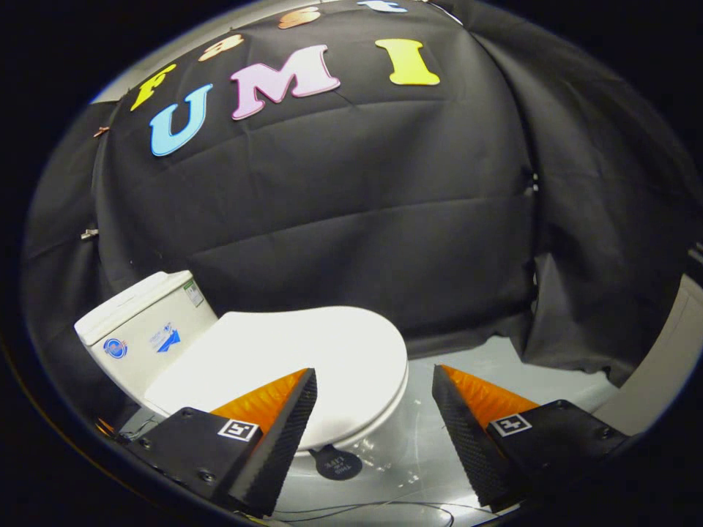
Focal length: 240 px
- Say whether the surface at x=414, y=222 is located less than 29 centimetres from the camera that shot this. Write 1 for yes and 0 for no.
- 0
- From the camera, how far is the surface at x=536, y=216? Round it. Spell it out.
- sixty-five centimetres
- What's the range from the camera to the surface at x=263, y=219? Round it. Spell it out.
- sixty-eight centimetres
- The surface at x=564, y=200 or the surface at x=536, y=176: which one is nearer the camera?
- the surface at x=564, y=200
- depth check: the surface at x=253, y=293 beyond the surface at x=383, y=144? Write 1 for yes and 0 for no.
- 1
- Estimate the true distance between the surface at x=383, y=144 and the surface at x=536, y=176. Round it. Spell it out.
- fifty-five centimetres
